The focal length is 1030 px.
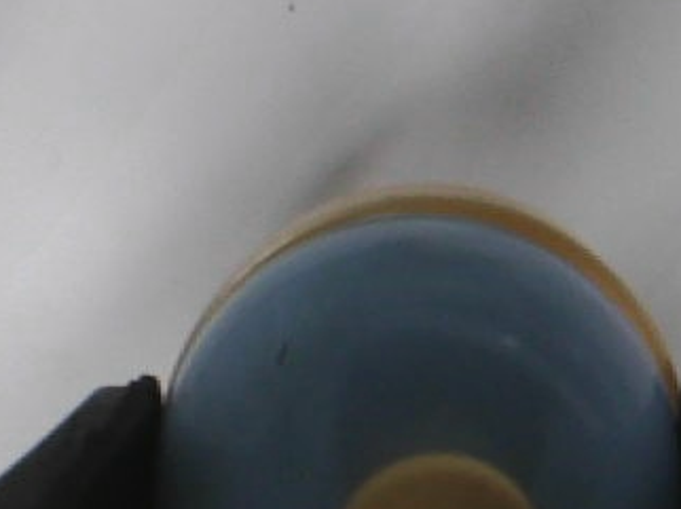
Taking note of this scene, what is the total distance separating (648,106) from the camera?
18.9cm

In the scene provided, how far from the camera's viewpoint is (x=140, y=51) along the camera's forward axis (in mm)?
195

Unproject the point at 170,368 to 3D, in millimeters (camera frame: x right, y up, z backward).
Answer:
(-32, -21, -200)

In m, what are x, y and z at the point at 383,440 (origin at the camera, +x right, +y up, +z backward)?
(0.004, -0.017, -0.096)

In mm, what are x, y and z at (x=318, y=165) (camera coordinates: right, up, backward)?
(-4, 17, -194)

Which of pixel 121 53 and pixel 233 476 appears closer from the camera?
pixel 233 476

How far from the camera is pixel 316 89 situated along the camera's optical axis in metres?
0.19

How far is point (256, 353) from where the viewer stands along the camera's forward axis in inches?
4.01

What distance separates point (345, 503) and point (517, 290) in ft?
0.09

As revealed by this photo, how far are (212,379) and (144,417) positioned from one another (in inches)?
0.44

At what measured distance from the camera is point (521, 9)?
18.9cm

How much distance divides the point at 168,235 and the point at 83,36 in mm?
40

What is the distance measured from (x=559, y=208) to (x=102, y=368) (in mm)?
91

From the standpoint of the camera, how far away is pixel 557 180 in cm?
19.1

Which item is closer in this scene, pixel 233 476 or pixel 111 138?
pixel 233 476

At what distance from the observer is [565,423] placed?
0.10 meters

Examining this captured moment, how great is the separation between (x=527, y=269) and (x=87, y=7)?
12.3 centimetres

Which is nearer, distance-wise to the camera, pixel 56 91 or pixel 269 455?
pixel 269 455

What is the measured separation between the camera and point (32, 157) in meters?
0.20

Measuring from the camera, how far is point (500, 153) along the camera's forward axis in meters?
0.19

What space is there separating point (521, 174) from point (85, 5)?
0.09 metres
